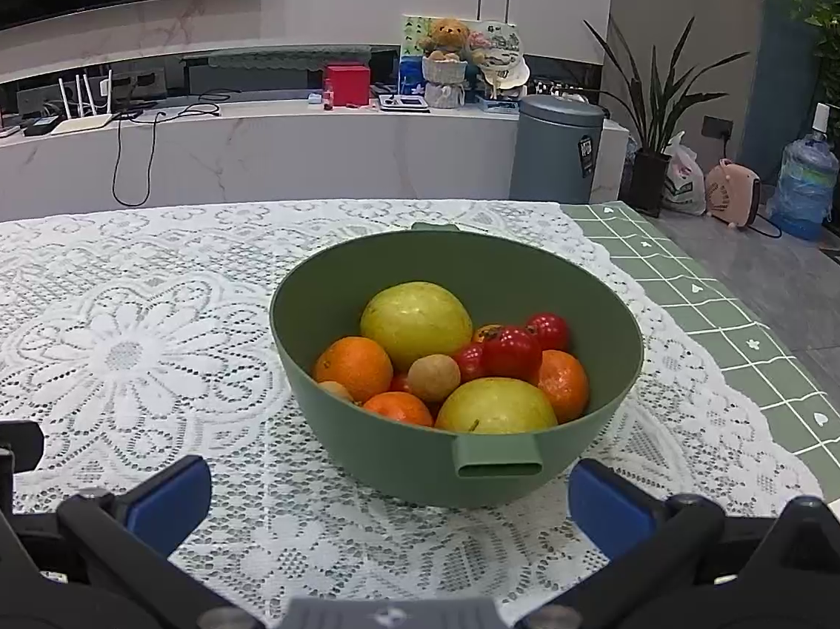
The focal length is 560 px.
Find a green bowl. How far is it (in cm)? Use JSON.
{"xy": [504, 281], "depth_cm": 36.5}
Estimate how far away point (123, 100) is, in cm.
160.6
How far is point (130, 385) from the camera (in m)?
0.345
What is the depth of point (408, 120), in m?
1.580
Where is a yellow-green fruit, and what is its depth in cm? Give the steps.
Location: (414, 321)
Endpoints: (370, 338), (463, 306)
Apparent size = √((463 − 370)² + (338 − 306)²) = 98 px
Actual size ≈ 6.0 cm
Depth = focal length × actual size / apparent size = 560 × 6.0 / 98 = 34.3 cm
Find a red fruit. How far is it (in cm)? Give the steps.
Location: (512, 354)
Endpoints: (483, 347), (540, 359)
Apparent size = √((540 − 483)² + (359 − 347)²) = 58 px
Actual size ≈ 3.1 cm
Depth = focal length × actual size / apparent size = 560 × 3.1 / 58 = 29.9 cm
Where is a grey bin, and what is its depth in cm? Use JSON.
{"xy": [558, 134], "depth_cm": 141.4}
